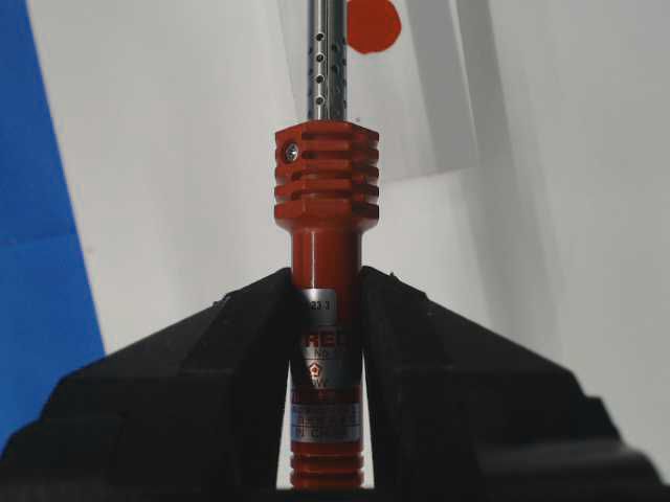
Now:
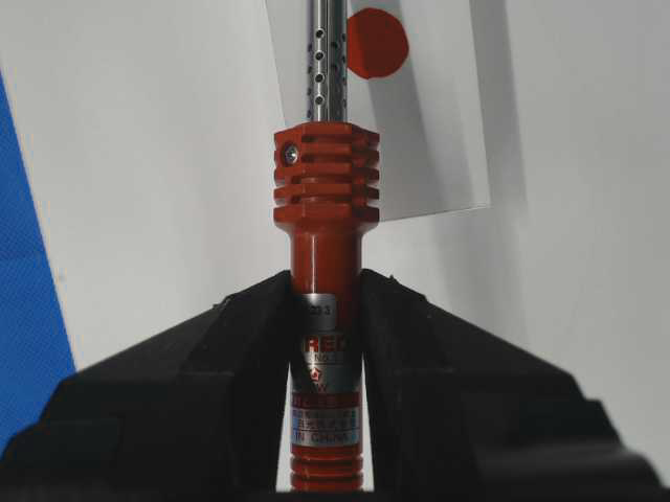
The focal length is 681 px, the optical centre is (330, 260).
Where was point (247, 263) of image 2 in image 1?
[260, 233]
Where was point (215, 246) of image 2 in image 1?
[230, 218]
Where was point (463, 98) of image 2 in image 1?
[451, 71]
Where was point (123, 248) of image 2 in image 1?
[146, 222]
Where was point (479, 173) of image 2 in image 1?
[469, 137]
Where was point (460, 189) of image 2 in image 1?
[451, 153]
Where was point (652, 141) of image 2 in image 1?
[626, 113]
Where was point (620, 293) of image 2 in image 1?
[605, 254]
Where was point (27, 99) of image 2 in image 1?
[64, 89]
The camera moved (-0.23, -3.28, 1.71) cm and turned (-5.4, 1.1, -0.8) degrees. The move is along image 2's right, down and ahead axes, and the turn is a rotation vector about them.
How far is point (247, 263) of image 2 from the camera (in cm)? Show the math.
Match in image 1: (260, 233)
Lens distortion: small
Without the rotation = (260, 233) rotated by (5.4, -1.1, 0.8) degrees = (247, 167)
Disparity in y = 167 - 263 = -96 px
Pixels from centre = 167 - 260 = -93 px
Depth = (focal length · move down - pixels from centre · move ahead) / disparity = (681 · (-3.28) - (-93) · 1.71) / (-96) = (-2233.68 - (-159.03)) / (-96) = -2074.65 / (-96) = 21.6 cm
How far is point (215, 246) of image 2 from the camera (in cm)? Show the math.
Match in image 1: (230, 218)
Lens distortion: small
Without the rotation = (230, 218) rotated by (5.4, -1.1, 0.8) degrees = (217, 151)
Disparity in y = 151 - 246 = -95 px
Pixels from centre = 151 - 260 = -109 px
Depth = (focal length · move down - pixels from centre · move ahead) / disparity = (681 · (-3.28) - (-109) · 1.71) / (-95) = (-2233.68 - (-186.39)) / (-95) = -2047.29 / (-95) = 21.6 cm
